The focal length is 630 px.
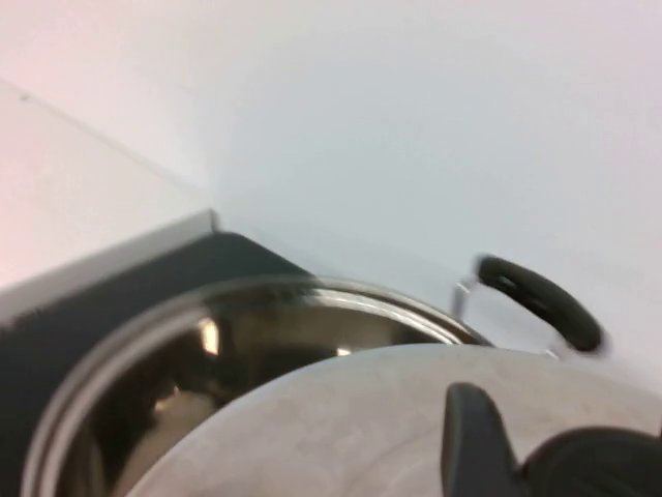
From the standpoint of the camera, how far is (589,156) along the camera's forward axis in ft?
1.27

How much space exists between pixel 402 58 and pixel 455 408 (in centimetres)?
39.1

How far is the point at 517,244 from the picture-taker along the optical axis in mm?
450

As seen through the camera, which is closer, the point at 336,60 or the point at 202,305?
the point at 202,305

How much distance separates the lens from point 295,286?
385mm

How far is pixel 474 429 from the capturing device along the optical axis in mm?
96

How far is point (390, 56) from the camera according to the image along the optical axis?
46.2 centimetres

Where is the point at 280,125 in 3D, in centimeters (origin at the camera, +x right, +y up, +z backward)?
(-4.4, 12.4, -57.1)

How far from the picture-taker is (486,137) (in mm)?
432

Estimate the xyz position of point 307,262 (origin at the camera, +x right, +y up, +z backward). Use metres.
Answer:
(-0.021, 0.000, -0.617)

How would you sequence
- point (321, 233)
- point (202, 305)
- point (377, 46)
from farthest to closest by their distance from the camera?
point (321, 233), point (377, 46), point (202, 305)

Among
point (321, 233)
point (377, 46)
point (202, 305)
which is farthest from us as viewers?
point (321, 233)

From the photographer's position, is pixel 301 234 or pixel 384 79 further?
pixel 301 234

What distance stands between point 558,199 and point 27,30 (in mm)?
756

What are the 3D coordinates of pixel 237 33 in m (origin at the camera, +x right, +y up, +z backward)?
(-0.082, 0.204, -0.564)

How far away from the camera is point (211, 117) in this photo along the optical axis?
638mm

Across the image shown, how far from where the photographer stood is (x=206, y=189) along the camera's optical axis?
27.35 inches

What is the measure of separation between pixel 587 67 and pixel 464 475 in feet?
1.13

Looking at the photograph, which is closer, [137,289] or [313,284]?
[313,284]

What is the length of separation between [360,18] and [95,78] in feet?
1.43

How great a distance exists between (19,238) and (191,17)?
274 millimetres

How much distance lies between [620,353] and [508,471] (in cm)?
39.0

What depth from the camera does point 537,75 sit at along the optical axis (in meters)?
0.39
